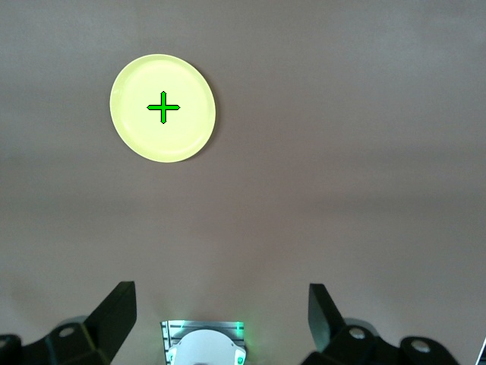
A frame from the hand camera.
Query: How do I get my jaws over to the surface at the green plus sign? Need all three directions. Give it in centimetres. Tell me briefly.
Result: Should be 13.2 cm to the left, 15.3 cm up and 38.4 cm forward.
